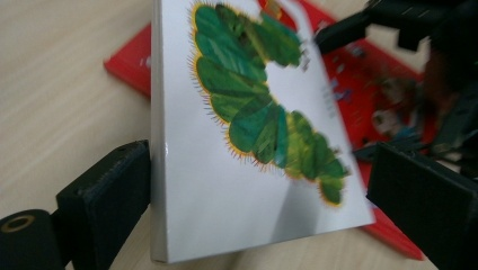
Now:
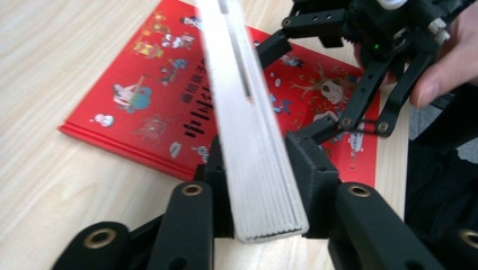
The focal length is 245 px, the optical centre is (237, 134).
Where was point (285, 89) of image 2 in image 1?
[348, 78]
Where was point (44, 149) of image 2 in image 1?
[80, 81]
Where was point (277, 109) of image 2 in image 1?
[339, 95]
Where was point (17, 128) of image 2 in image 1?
[52, 51]
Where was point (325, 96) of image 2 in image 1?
[386, 93]
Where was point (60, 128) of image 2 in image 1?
[105, 64]
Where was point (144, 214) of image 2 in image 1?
hidden
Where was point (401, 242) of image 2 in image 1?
on the gripper
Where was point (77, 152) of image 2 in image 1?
[117, 93]
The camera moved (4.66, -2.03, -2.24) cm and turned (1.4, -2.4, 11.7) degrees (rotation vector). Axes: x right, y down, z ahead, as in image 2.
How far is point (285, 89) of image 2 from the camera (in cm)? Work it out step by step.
Match in image 1: (348, 78)
Lens distortion: small
Without the rotation = (348, 78) rotated by (-1.4, 2.4, -11.7) degrees = (346, 61)
Disparity in x = 346 - 285 = 61 px
Pixels from centre = 346 - 237 = 109 px
Depth = (focal length * move right - pixels from centre * move ahead) / disparity = (245 * 4.66 - 109 * (-2.24)) / 61 = (1141.7 - (-244.16)) / 61 = 1385.86 / 61 = 22.7 cm
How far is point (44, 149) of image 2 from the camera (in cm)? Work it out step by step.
Match in image 1: (80, 81)
Lens distortion: small
Without the rotation = (80, 81) rotated by (-1.4, 2.4, -11.7) degrees = (88, 119)
Disparity in x = 88 - 44 = 44 px
Pixels from centre = 88 - 237 = -149 px
Depth = (focal length * move right - pixels from centre * move ahead) / disparity = (245 * 4.66 - (-149) * (-2.24)) / 44 = (1141.7 - 333.76) / 44 = 807.94 / 44 = 18.4 cm
